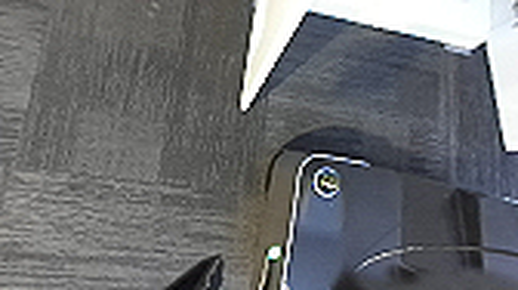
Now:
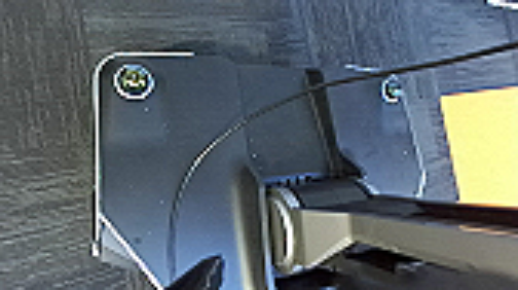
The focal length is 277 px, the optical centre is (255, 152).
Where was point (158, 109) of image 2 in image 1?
[339, 207]
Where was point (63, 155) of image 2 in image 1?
[227, 199]
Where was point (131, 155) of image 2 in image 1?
[313, 242]
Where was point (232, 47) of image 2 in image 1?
[377, 138]
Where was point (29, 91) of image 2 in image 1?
[218, 144]
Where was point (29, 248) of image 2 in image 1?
[187, 266]
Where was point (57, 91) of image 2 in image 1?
[235, 147]
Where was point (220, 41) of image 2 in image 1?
[367, 130]
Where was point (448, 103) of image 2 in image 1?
out of view
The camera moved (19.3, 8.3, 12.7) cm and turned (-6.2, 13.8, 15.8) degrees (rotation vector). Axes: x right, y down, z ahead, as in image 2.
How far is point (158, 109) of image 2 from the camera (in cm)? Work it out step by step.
Same point in image 1: (339, 207)
Lens distortion: small
With the camera's turn undone = (339, 207) rotated by (6.2, -13.8, -15.8) degrees = (277, 160)
Shift in x = 277 − 158 = 119 px
Pixels from centre = 277 − 255 = 22 px
Depth = (focal length × move right − pixels from centre × move ahead) ÷ shift = (277 × 19.3 − 22 × 12.7) ÷ 119 = (5346.1 − 279.4) ÷ 119 = 5066.7 ÷ 119 = 42.6 cm
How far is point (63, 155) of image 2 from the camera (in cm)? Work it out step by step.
Same point in image 1: (227, 199)
Lens distortion: small
With the camera's turn undone = (227, 199) rotated by (6.2, -13.8, -15.8) degrees = (169, 186)
Shift in x = 169 − 63 = 106 px
Pixels from centre = 169 − 255 = -86 px
Depth = (focal length × move right − pixels from centre × move ahead) ÷ shift = (277 × 19.3 − (-86) × 12.7) ÷ 106 = (5346.1 − (-1092.2)) ÷ 106 = 6438.3 ÷ 106 = 60.7 cm
